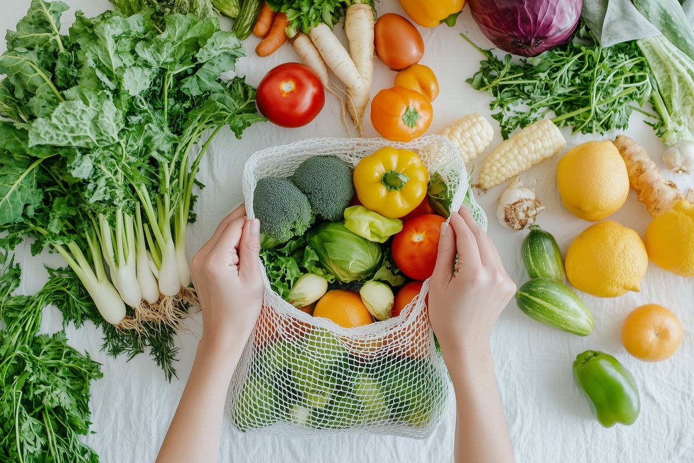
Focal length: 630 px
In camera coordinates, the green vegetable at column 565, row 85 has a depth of 744 mm.
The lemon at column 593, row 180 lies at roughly 708 mm from the camera.
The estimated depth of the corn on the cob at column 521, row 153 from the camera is 739 mm.
